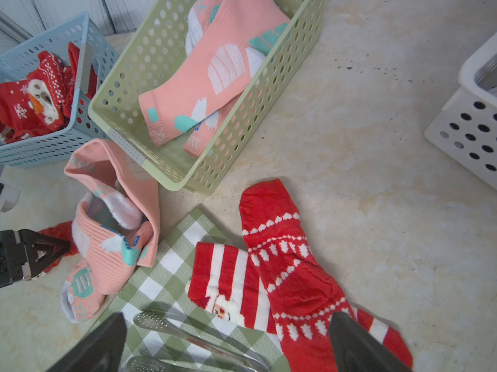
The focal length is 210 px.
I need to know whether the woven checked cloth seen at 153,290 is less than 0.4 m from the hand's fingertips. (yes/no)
Yes.

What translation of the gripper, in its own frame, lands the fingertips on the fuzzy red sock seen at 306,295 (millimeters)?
Right: 79 mm, down: 93 mm, forward: 90 mm.

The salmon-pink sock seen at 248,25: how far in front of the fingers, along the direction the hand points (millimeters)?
Approx. 244 mm.

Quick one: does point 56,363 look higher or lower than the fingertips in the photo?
Lower.

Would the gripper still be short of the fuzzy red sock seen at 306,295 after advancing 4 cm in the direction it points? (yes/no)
Yes.

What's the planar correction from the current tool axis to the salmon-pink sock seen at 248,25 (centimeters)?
Right: 2.0 cm, up: 14.8 cm.

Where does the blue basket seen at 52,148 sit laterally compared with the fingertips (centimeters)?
Left: 31.4 cm.

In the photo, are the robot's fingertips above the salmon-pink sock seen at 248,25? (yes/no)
No.

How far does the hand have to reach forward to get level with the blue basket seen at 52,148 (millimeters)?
Approx. 299 mm.

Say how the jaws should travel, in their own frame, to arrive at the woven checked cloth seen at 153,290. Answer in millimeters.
Left: 104 mm, down: 143 mm, forward: 138 mm.

